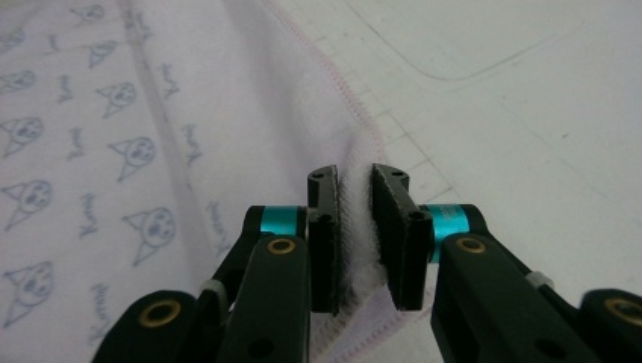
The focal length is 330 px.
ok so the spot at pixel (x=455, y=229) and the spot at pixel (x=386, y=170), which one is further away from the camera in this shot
The spot at pixel (x=386, y=170) is deeper.
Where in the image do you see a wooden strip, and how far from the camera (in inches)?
I can't spot any wooden strip.
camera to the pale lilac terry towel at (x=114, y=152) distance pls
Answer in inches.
About 8 in from the camera.
